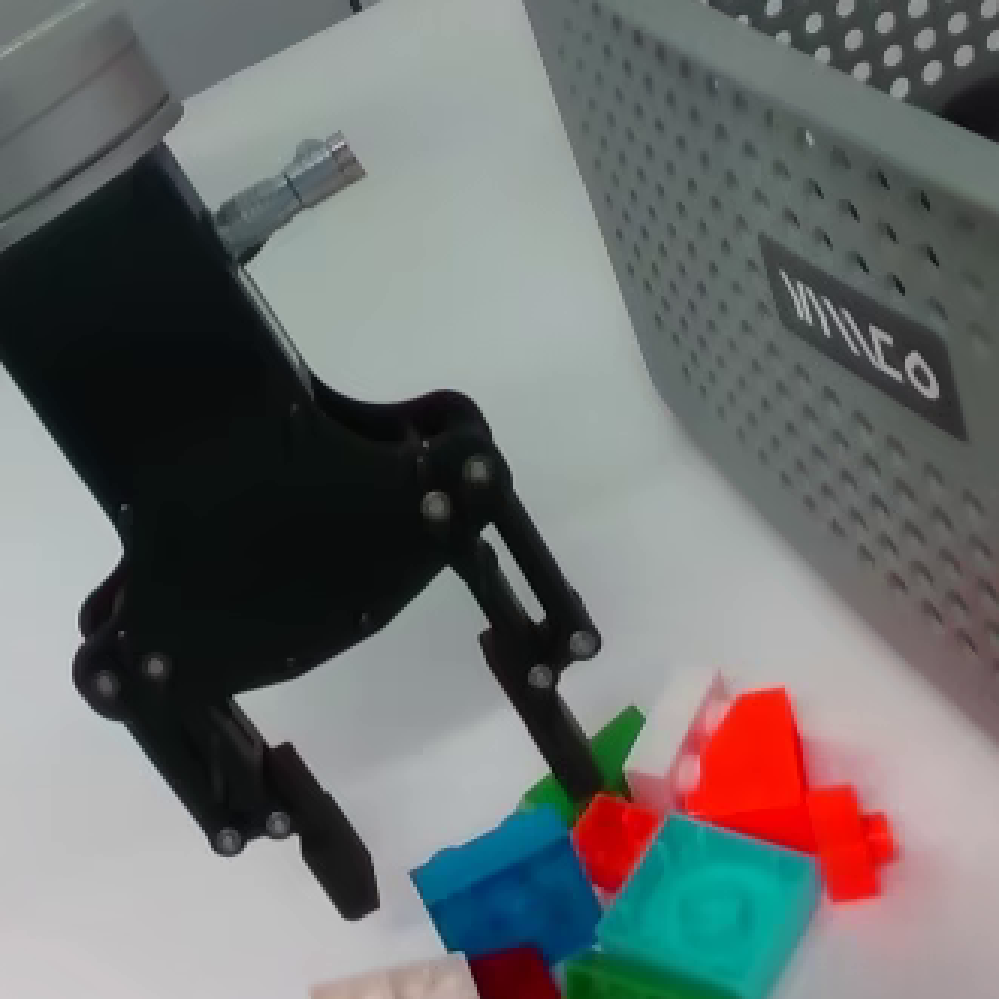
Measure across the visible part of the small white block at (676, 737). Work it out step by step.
Real size ≈ 3.3 cm
Edges: (646, 807), (705, 671)
Apparent size = √((705 - 646)² + (807 - 671)²) = 148 px
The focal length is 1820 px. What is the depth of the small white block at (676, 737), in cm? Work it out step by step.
Depth = focal length · real size / apparent size = 1820 · 3.3 / 148 = 40.6 cm
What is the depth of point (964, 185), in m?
0.252
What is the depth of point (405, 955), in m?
0.381
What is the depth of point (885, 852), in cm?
35.2
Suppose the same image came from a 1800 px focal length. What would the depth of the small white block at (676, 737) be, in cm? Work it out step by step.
Depth = focal length · real size / apparent size = 1800 · 3.3 / 148 = 40.1 cm
